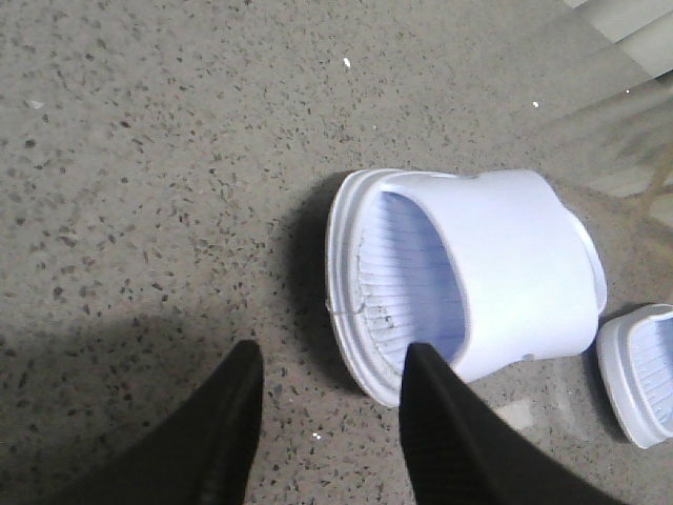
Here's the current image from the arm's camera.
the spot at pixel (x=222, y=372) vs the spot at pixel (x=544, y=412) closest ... spot at pixel (x=222, y=372)
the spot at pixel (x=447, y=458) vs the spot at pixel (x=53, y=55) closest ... spot at pixel (x=447, y=458)
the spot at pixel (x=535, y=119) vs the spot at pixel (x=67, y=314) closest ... spot at pixel (x=67, y=314)
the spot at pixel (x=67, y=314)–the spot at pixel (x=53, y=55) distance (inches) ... 3.1
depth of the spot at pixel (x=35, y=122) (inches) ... 5.8
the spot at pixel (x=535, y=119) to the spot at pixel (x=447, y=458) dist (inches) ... 14.8
